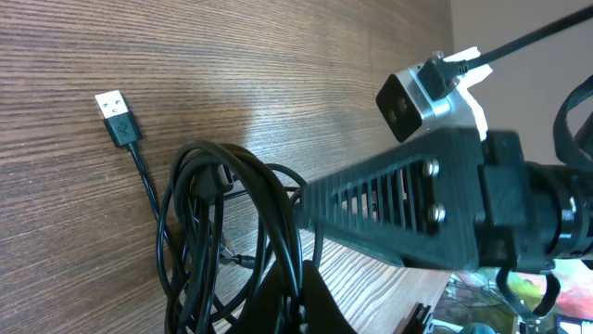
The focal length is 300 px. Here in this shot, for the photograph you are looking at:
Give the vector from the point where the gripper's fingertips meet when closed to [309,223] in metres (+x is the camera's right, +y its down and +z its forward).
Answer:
(0.007, -0.008, 0.047)

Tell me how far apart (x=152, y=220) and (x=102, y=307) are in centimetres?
5.0

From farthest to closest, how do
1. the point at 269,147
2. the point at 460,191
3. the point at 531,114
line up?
the point at 531,114 > the point at 269,147 > the point at 460,191

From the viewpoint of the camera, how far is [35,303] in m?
0.137

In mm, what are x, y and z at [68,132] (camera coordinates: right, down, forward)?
(-114, -18, 148)

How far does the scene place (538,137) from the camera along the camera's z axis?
0.658 meters

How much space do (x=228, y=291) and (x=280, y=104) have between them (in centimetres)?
15.6

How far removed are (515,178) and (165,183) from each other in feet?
0.614

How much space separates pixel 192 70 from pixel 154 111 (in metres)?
0.040

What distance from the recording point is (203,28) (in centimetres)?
20.8

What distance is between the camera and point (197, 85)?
8.01 inches

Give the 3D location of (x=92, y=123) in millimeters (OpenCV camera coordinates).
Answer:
(-107, -23, 156)

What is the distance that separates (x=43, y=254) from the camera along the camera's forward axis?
14.0 cm

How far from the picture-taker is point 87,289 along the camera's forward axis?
153 mm

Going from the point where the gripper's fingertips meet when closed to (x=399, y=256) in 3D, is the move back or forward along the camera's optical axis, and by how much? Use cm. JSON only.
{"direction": "forward", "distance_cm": 3.8}

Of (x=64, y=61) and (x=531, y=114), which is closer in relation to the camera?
(x=64, y=61)

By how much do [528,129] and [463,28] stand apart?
0.284 metres

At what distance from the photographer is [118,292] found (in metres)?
0.163

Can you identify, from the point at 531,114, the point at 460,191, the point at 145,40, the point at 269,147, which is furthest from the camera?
the point at 531,114

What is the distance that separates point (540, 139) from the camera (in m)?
0.657

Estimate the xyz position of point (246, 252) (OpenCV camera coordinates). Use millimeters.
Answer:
(-39, 65, 231)

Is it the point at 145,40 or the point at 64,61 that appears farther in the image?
the point at 145,40

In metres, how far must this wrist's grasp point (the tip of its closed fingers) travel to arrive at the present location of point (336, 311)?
0.034

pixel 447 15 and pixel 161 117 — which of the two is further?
pixel 447 15

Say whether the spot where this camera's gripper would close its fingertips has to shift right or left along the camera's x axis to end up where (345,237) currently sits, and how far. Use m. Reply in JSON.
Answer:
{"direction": "right", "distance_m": 0.023}

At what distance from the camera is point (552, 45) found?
63.3cm

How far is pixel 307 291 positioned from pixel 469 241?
0.087m
